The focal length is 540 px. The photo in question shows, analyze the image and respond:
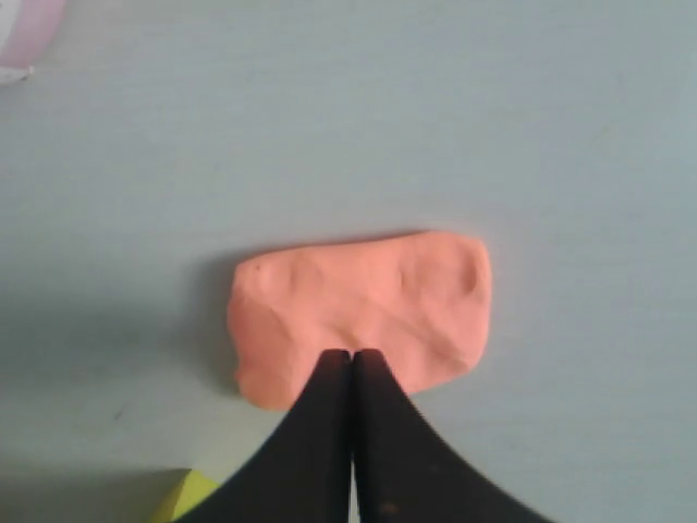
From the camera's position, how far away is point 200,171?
140mm

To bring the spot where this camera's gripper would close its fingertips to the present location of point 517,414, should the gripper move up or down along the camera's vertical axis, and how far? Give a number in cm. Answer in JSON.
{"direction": "down", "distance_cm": 1.9}

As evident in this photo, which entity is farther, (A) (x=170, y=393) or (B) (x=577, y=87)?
(A) (x=170, y=393)

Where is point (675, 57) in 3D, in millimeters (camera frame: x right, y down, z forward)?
(81, -45, 133)

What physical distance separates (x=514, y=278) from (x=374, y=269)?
1.62 inches

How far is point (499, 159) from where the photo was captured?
0.140 metres

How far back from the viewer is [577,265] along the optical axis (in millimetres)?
149

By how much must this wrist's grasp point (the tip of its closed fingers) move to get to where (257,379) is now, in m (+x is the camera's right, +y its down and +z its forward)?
(-0.026, 0.005, 0.029)

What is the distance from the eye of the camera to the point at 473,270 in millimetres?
140

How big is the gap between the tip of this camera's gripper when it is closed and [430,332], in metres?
0.035

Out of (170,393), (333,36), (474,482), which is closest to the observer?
(474,482)

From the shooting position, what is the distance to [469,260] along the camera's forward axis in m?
0.140

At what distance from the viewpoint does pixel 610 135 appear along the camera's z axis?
0.138m

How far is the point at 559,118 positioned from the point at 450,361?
0.231 ft

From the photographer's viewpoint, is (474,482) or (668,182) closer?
(474,482)

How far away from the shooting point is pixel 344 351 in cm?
11.3

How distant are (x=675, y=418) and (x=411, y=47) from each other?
0.446ft

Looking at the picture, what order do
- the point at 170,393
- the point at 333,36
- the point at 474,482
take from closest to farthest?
the point at 474,482 → the point at 333,36 → the point at 170,393

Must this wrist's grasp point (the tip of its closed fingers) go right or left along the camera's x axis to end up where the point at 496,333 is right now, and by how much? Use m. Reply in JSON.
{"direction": "right", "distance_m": 0.041}

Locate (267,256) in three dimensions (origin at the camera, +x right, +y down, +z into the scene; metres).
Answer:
(-0.021, 0.004, 0.141)

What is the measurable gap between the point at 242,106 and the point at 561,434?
13.4 centimetres

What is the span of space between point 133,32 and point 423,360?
112 millimetres

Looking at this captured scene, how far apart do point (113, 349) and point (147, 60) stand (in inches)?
3.18

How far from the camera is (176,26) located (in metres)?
0.129

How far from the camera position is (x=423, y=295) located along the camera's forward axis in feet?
0.466

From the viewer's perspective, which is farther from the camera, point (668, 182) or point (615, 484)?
point (615, 484)

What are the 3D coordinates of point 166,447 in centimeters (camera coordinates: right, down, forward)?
(-5.5, 6.3, 16.6)
